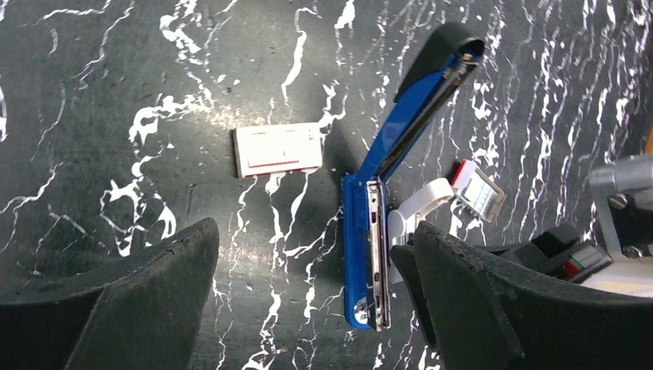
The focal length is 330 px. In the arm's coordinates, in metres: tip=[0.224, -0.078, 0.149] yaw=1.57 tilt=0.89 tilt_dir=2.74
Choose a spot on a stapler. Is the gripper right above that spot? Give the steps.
Stapler: at (445, 63)
Going straight down, the gripper lands at: (244, 197)
Offset right in the image ~ 0.090 m
Offset up in the image ~ 0.086 m
Image right, in the arm's axes = (cos(yaw), sin(yaw)) = (cos(1.57), sin(1.57)) = (0.001, 1.000)
Image up, in the arm's axes = (-sin(yaw), cos(yaw)) = (-1.000, 0.001)
Move = offset right * image right + offset up * image up = 0.090 * (0.001, 1.000) + 0.086 * (-1.000, 0.001) = (-0.086, 0.090) m
Goal = tip + move = (0.224, -0.078) + (-0.086, 0.090) = (0.138, 0.012) m
Length of the move = sqrt((-0.086)**2 + 0.090**2) = 0.124 m
Lined up (within 0.02 m)? 0.124 >= 0.02, so no
